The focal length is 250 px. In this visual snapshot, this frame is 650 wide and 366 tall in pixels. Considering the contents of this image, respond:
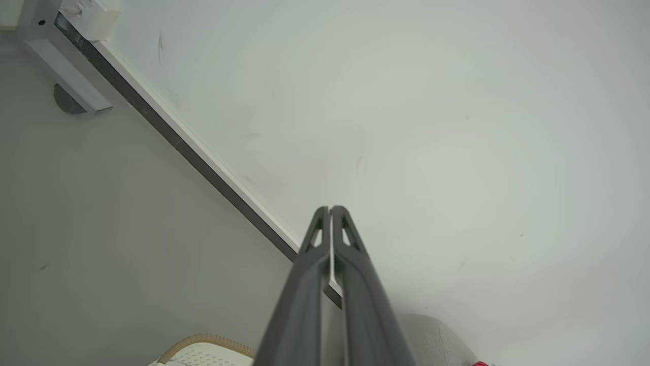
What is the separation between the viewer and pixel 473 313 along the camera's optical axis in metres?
0.780

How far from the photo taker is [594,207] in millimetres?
545

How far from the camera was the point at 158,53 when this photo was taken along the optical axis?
0.518 m

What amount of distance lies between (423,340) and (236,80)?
744 millimetres

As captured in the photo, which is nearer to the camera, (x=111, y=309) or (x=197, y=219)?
(x=111, y=309)

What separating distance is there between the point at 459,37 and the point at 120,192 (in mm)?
704

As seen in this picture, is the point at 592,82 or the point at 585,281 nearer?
the point at 592,82

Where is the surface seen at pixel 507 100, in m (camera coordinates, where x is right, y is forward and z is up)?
(0.353, 0.470, 0.184)

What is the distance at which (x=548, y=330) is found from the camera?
0.763 meters

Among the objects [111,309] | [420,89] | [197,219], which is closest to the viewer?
[111,309]

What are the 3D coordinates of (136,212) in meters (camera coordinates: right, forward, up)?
(-0.378, 0.483, -0.035)

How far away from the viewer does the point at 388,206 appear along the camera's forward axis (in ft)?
2.066

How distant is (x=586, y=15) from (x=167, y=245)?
0.878m

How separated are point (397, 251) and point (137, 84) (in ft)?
2.533

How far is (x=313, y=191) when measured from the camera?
0.641 m

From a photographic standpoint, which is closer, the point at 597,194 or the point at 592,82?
the point at 592,82

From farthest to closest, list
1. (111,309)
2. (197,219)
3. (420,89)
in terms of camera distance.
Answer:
(197,219) > (420,89) > (111,309)

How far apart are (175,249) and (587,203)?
92.6 centimetres

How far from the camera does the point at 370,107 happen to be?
51.4 centimetres

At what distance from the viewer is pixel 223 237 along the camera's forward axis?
0.622 meters

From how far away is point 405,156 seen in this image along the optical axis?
55.6cm

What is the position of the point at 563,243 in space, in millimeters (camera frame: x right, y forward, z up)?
(605, 605, -124)

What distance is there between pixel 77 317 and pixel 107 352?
6.8cm
